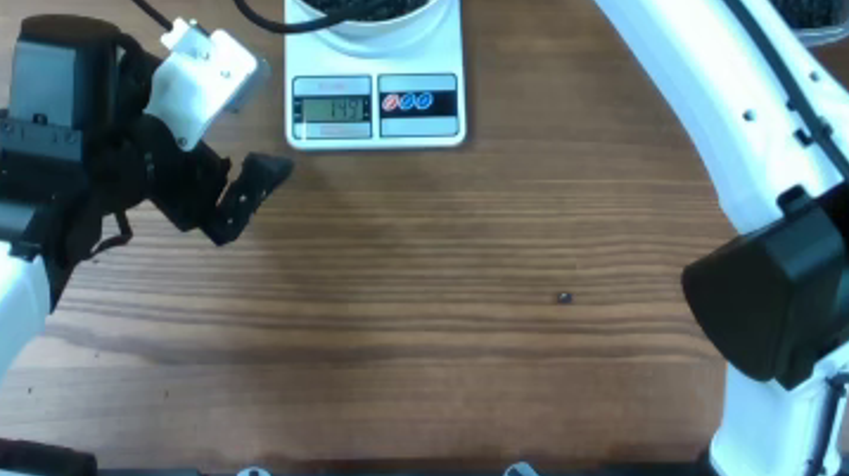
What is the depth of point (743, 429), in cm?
62.2
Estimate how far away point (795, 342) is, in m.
0.475
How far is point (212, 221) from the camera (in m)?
0.743
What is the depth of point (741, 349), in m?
0.506
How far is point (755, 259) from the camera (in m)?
0.442
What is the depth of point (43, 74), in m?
0.605
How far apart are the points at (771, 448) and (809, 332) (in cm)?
15.5
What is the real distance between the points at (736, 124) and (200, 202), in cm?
37.6
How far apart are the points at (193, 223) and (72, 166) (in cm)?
12.7
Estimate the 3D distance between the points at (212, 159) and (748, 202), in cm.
35.8
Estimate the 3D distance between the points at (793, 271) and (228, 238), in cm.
40.2
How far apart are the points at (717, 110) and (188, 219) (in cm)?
38.3
